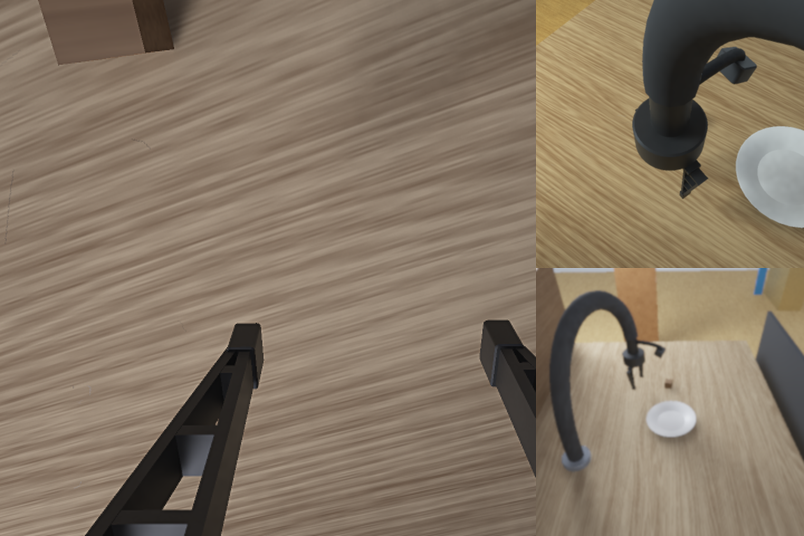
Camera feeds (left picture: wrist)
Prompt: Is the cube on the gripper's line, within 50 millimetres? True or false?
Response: False.

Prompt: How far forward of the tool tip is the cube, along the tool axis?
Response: 37 millimetres.

